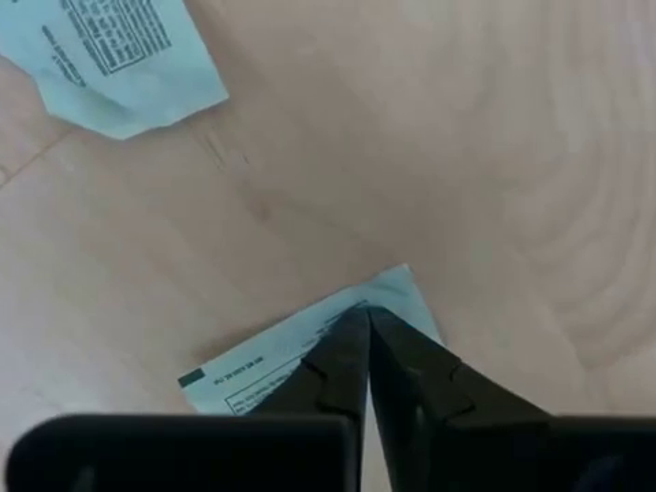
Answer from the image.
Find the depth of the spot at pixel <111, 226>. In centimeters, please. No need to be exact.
approx. 9 centimeters
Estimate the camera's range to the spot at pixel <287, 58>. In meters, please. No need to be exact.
approx. 0.08 meters
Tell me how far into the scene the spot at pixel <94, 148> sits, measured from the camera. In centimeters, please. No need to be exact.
approx. 9 centimeters
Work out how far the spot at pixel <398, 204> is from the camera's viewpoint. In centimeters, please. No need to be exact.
approx. 10 centimeters
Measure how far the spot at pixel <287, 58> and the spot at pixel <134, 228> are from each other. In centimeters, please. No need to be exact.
approx. 5 centimeters
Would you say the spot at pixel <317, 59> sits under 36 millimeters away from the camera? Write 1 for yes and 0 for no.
0
